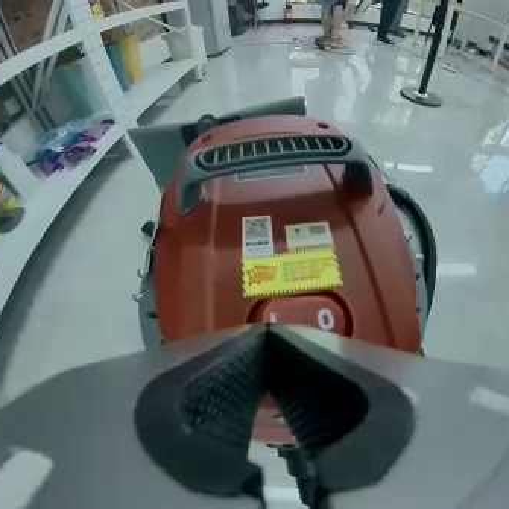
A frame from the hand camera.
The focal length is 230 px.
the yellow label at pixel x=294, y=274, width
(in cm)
about 2.3 centimeters
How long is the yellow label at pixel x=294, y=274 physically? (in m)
about 0.059 meters
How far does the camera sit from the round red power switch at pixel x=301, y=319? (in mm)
about 126 millimeters
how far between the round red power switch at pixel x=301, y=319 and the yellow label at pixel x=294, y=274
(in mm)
about 27 millimeters
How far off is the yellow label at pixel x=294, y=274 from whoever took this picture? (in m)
about 0.136 meters
